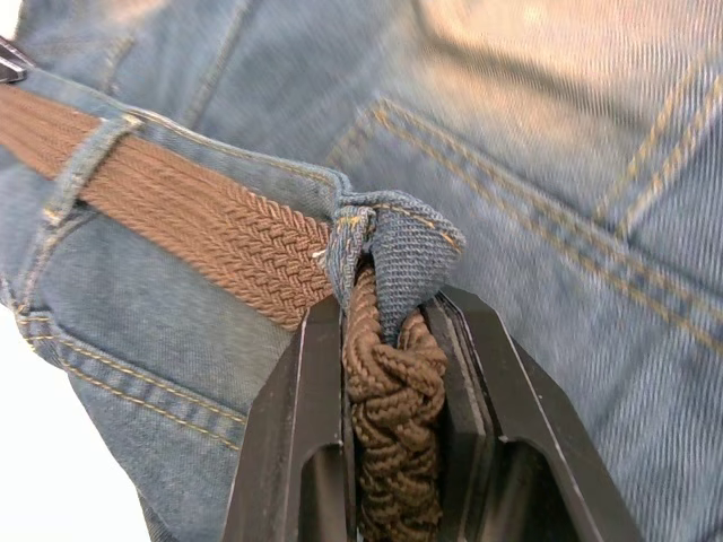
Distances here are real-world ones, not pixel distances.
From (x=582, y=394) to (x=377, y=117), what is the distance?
0.095 meters

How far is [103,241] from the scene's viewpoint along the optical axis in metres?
0.137

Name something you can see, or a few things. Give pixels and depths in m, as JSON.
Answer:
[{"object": "bunched belt", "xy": [390, 439], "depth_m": 0.060}]

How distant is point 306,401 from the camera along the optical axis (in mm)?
61

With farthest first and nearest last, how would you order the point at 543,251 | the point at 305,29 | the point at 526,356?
the point at 305,29 > the point at 543,251 > the point at 526,356

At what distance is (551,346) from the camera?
97 mm

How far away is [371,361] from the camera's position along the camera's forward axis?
0.064 meters

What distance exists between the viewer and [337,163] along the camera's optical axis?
0.137 meters

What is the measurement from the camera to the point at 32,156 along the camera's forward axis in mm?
155

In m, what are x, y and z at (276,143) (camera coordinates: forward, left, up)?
(0.152, 0.030, 0.043)

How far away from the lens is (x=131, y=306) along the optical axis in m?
0.127

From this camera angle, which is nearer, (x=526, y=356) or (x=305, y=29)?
(x=526, y=356)

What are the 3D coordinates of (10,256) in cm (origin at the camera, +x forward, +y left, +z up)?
(14.4, 11.6, 0.4)

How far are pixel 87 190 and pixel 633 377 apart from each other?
157 millimetres

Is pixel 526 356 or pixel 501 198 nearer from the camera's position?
pixel 526 356

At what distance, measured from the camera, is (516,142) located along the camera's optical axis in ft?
0.378

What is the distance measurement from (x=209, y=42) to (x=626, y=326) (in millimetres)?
172

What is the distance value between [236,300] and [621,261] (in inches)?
3.70
